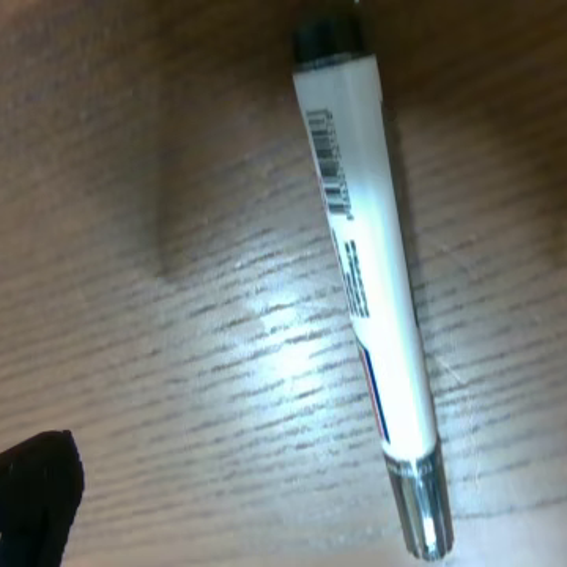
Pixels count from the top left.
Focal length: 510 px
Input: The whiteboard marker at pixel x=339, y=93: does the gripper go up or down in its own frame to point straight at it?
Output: up
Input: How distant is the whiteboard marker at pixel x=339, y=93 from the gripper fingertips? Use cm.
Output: 6.8
